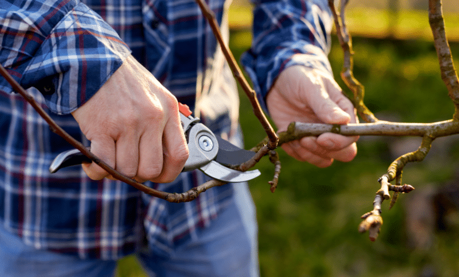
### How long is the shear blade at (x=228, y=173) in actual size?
59 millimetres

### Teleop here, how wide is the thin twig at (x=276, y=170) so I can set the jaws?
6 millimetres

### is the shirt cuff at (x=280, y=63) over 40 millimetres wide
yes

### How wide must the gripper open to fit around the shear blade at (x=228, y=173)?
13 millimetres

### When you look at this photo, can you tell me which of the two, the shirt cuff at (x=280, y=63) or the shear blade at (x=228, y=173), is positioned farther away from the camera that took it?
the shirt cuff

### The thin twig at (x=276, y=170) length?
42 millimetres

